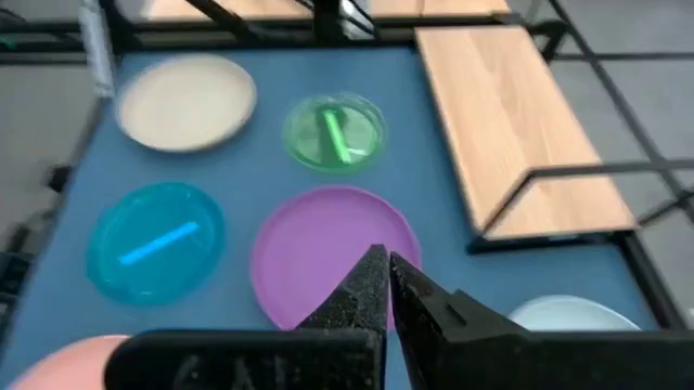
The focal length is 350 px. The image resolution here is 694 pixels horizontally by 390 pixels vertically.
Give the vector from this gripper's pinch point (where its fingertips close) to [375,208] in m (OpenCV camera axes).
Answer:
(0.025, -0.004, 0.343)

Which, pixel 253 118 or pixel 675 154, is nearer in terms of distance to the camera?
pixel 253 118

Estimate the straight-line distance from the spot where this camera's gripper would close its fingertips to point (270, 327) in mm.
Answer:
316

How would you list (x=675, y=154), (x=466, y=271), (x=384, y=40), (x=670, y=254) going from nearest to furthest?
(x=466, y=271) → (x=384, y=40) → (x=670, y=254) → (x=675, y=154)

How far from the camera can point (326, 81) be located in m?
0.591

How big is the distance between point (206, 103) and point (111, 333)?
0.344 meters

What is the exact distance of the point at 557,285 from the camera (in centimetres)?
41.9

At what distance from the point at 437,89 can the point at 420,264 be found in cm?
27.2

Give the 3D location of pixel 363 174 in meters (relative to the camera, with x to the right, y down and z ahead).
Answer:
(0.022, -0.031, 0.496)

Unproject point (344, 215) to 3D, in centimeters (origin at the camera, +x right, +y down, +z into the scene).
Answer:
(-0.5, 2.3, 45.1)

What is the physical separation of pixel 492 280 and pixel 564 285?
0.086m

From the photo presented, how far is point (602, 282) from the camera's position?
1.387ft

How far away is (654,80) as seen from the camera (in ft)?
6.099

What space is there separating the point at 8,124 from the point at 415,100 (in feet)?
6.041

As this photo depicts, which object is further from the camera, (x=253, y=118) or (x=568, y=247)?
(x=253, y=118)

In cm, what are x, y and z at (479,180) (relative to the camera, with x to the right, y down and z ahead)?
(16.7, -2.1, 44.5)

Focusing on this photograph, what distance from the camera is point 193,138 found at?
511mm

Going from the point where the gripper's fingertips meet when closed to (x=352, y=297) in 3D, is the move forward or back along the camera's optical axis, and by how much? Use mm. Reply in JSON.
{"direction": "back", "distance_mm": 39}

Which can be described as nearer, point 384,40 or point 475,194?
point 475,194

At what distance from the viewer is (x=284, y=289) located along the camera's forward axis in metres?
0.398

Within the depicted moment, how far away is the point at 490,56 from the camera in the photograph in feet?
1.863

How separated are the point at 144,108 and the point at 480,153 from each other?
497 millimetres

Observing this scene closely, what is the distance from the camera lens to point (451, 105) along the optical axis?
0.509 metres

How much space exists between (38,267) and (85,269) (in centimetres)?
5.4

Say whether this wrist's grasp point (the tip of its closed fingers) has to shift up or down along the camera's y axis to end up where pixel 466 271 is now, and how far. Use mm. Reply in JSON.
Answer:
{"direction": "down", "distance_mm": 72}

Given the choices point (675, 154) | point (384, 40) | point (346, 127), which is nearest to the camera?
point (346, 127)

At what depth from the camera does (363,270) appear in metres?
0.086
